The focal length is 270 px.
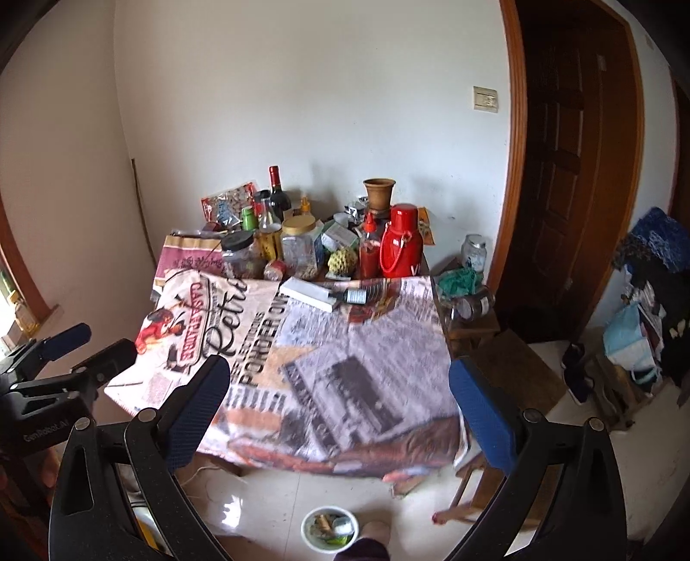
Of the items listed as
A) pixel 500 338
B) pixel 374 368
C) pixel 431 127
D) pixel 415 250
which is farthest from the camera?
pixel 500 338

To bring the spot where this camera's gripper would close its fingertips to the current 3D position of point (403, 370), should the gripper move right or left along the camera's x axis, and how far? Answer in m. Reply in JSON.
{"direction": "right", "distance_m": 0.121}

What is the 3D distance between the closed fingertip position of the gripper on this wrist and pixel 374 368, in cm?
36.6

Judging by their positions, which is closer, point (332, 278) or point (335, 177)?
point (332, 278)

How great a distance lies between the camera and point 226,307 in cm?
65.1

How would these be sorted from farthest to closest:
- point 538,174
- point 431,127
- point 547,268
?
1. point 547,268
2. point 538,174
3. point 431,127

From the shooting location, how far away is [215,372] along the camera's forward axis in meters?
0.095

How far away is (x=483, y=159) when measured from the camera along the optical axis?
29.15 inches

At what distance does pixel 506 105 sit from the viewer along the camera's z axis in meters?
0.599

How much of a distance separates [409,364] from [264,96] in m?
0.891

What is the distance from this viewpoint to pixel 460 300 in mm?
847

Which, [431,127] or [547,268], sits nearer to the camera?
[431,127]

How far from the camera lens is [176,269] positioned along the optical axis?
674 mm

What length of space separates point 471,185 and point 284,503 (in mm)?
1398

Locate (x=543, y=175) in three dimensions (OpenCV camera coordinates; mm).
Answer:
(1351, -720, 1237)

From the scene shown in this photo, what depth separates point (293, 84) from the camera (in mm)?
669

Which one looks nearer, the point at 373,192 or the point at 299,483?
the point at 373,192

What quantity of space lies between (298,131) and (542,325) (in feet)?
6.008

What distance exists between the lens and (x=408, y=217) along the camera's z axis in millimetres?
564

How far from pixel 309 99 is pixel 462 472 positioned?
1447 mm

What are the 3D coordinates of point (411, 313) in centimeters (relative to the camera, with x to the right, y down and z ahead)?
(16.8, 6.4, 58.1)

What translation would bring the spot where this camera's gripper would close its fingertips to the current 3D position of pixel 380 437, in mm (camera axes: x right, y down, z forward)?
(65, 197, 229)

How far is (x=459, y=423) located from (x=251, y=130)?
3.262 feet

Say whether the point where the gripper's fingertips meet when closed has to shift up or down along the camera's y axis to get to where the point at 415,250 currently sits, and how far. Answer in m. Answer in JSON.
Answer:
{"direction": "up", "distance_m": 0.117}

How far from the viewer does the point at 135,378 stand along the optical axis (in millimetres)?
464

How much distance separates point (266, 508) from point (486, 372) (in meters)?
0.976

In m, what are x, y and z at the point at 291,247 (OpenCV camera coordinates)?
(-0.118, -0.098, 0.683)
